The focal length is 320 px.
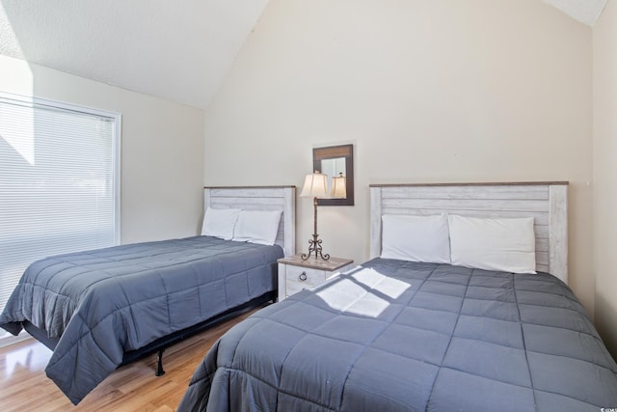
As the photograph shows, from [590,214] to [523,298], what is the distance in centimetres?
106

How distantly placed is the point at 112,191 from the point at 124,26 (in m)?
1.61

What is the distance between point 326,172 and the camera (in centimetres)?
321

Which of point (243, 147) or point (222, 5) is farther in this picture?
point (243, 147)

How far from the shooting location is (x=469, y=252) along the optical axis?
222cm

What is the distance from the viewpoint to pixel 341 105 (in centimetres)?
312

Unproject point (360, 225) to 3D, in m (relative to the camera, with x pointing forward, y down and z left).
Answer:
(3.04, 0.18, -0.49)

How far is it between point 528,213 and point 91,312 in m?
2.87

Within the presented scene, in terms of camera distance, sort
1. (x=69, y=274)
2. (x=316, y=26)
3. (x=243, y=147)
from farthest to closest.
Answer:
(x=243, y=147) > (x=316, y=26) > (x=69, y=274)

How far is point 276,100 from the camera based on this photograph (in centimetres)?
358

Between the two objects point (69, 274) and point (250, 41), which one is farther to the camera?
point (250, 41)

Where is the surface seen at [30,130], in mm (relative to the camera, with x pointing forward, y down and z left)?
(2795, -661, 2446)

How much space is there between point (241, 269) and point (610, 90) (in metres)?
2.76

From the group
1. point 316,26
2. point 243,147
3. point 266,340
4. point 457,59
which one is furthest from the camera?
point 243,147

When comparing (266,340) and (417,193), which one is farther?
(417,193)

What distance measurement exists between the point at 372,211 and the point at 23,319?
280 cm

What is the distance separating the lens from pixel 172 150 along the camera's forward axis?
3.91 metres

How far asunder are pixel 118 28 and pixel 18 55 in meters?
0.82

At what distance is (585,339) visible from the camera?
1142 millimetres

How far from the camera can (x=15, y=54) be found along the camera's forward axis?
104 inches

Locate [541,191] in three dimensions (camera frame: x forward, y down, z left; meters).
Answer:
(2.21, -0.10, -1.62)

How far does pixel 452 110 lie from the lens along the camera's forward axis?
2557 millimetres

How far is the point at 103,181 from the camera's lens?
330cm
